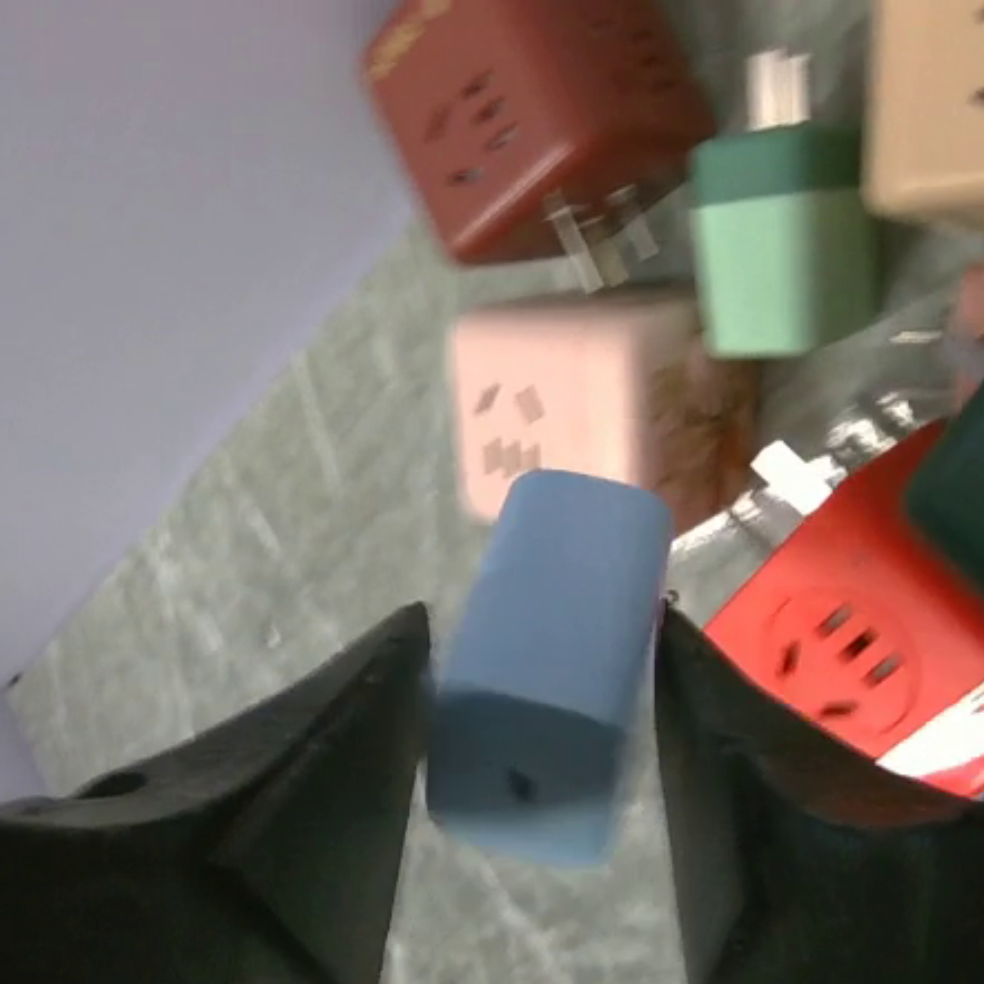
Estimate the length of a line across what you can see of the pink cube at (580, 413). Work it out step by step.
Physical span: about 8.0 cm
Edges: (454, 423), (761, 401)
Span in the image = sqrt((761 - 454)^2 + (423 - 401)^2) = 308 px
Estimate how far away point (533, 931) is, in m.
0.368
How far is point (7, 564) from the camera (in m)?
0.452
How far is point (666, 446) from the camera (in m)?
0.205
